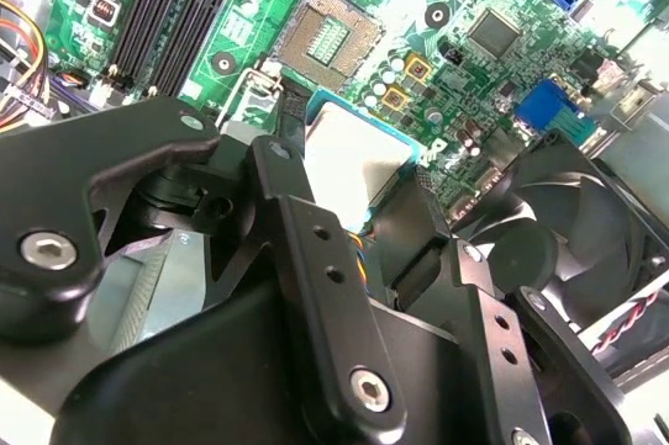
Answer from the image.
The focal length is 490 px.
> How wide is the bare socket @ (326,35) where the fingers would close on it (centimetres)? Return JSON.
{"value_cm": 4.0}
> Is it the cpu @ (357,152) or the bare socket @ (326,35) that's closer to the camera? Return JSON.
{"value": "cpu"}
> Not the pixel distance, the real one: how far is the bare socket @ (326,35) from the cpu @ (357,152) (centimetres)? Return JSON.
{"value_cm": 11.2}
